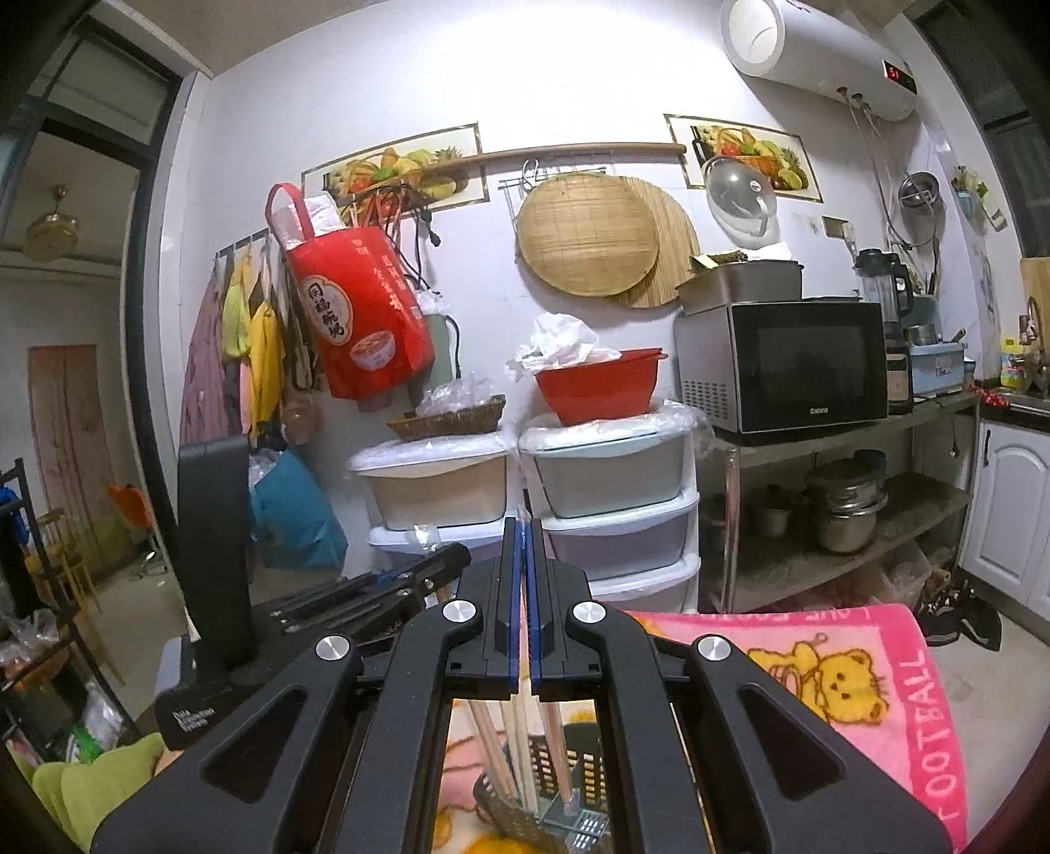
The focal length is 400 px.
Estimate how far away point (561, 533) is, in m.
0.76
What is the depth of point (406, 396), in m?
1.04
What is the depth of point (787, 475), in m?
1.05
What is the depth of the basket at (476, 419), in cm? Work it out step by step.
Actual size ~ 22.8 cm
Edges: (395, 433), (502, 412)
Size in pixels = sqrt((502 - 395)**2 + (433 - 412)**2) = 109 px
Depth = focal length * actual size / size in pixels = 400 * 22.8 / 109 = 83.7 cm
